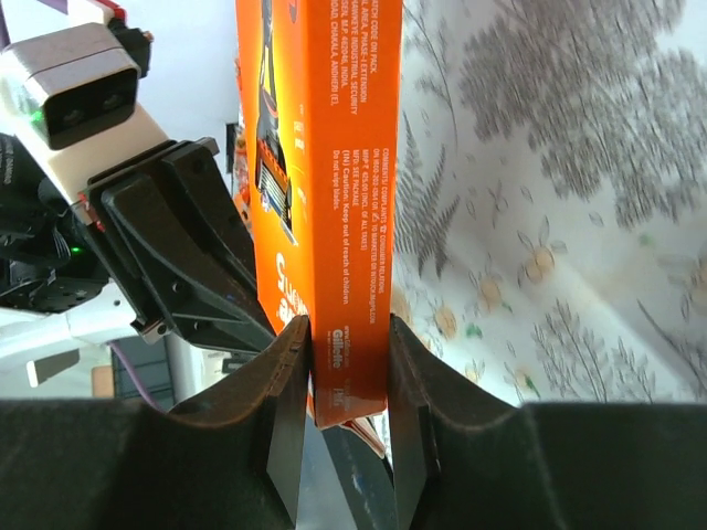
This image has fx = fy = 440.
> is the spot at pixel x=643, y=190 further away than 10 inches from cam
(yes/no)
No.
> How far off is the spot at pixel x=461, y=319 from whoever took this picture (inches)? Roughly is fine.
9 inches.
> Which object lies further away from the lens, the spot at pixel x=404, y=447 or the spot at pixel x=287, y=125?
The spot at pixel x=287, y=125.
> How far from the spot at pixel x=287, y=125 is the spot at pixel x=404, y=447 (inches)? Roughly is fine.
3 inches.
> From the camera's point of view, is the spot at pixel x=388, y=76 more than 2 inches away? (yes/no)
Yes.
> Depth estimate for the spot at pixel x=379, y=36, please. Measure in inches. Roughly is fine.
4 inches.
